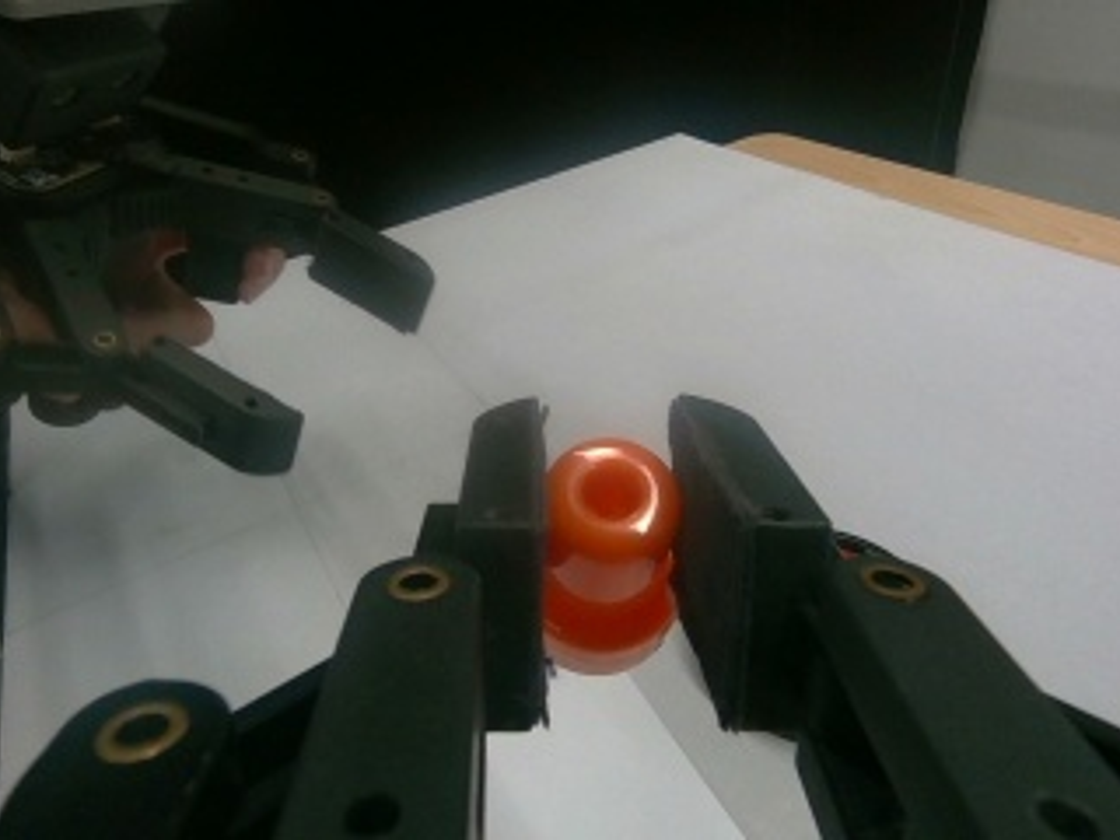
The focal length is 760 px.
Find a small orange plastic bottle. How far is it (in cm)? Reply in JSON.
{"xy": [610, 484], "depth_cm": 9.7}
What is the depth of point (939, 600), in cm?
6.7
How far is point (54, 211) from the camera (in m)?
0.191
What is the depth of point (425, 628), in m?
0.064
